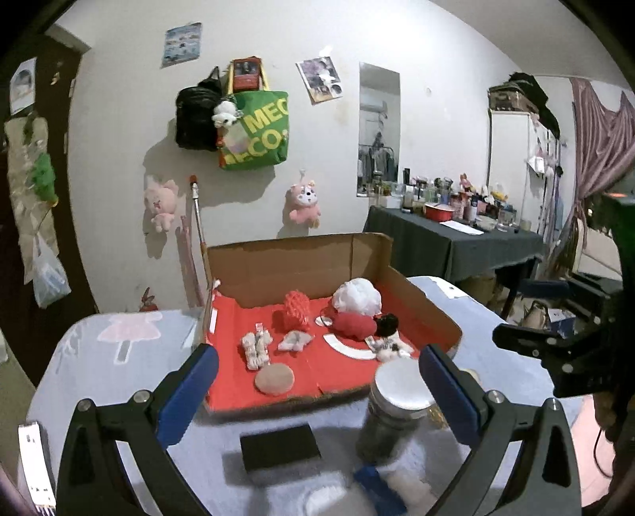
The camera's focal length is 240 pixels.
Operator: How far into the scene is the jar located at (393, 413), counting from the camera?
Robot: 0.157 metres.
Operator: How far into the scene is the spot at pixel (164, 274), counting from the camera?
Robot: 1.197 metres.
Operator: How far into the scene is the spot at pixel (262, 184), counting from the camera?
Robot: 1.189 metres.
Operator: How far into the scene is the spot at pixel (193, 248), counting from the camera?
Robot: 1.193 metres.
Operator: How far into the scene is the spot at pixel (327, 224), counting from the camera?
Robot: 1.402 metres.
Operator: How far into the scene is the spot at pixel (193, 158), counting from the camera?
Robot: 1.008 metres.
